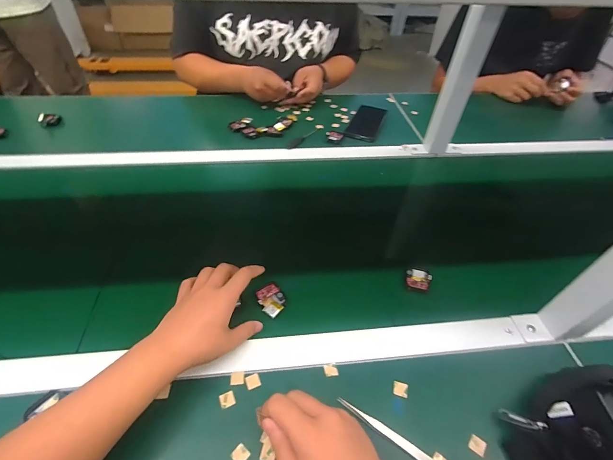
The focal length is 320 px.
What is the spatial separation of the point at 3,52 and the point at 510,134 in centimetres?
194.3

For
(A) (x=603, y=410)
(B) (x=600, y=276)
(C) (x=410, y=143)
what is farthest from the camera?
(C) (x=410, y=143)

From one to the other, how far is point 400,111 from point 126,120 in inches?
29.38

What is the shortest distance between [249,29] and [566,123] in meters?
1.15

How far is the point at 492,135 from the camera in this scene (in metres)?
1.10

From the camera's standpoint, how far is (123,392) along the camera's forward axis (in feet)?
0.93

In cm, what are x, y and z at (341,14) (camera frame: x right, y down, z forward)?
(10.2, -62.4, 92.2)

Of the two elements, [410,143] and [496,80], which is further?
[496,80]

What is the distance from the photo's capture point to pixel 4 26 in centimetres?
119.4

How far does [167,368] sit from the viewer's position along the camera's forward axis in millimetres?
313

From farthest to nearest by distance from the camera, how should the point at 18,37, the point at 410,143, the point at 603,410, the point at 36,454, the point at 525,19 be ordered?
1. the point at 18,37
2. the point at 525,19
3. the point at 410,143
4. the point at 603,410
5. the point at 36,454

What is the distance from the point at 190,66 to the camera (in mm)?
905

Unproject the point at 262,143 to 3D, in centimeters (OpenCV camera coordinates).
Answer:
(-10.5, -20.3, 74.7)

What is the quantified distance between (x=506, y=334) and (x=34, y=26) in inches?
72.09

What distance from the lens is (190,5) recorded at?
2.712ft

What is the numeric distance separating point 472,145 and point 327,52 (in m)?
0.52

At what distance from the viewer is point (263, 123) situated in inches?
31.04

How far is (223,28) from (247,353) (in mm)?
852

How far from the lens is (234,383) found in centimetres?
37.3

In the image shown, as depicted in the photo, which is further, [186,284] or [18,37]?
[18,37]

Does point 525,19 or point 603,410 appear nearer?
point 603,410

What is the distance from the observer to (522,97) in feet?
3.21

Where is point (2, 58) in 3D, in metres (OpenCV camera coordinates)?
(-1.226, -0.689, 1.262)
